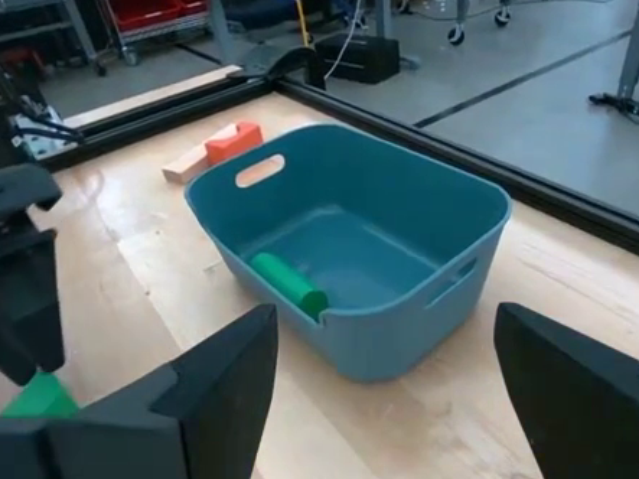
The arm's lateral step to align the jaws with the green block at (43, 398) is 18 centimeters to the left.
The gap between the jaw tips and the teal bin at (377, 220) is about 28 centimeters.
To be level with the green block at (43, 398), the gripper must still advance 12 centimeters.
To line up on the green block at (43, 398), the camera view shows the gripper should go down.
